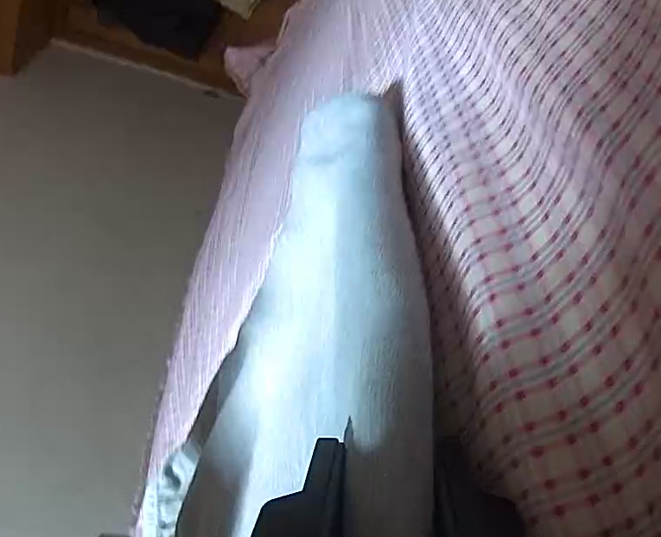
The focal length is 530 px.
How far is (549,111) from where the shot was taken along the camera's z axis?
13.0 cm

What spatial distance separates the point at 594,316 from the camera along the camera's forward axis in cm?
9.7

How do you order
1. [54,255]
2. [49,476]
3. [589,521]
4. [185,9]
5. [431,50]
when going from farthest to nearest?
1. [185,9]
2. [54,255]
3. [49,476]
4. [431,50]
5. [589,521]

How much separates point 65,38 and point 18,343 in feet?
8.95

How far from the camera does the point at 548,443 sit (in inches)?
3.77

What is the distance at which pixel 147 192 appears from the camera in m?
2.84

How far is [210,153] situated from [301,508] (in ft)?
11.12

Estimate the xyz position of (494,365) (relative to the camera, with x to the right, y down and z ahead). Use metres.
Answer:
(0.038, 0.023, 0.118)

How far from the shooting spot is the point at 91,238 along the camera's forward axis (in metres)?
2.47

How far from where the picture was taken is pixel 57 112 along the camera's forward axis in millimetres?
2967

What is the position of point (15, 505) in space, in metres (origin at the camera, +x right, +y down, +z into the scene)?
(-1.175, 0.812, 1.524)

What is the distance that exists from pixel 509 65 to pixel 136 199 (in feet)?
9.41

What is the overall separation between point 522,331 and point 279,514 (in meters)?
0.07

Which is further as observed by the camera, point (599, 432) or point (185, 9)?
point (185, 9)

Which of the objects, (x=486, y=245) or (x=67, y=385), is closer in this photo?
(x=486, y=245)

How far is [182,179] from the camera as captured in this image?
3032 millimetres

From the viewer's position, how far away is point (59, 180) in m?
2.62

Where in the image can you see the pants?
[338,255]
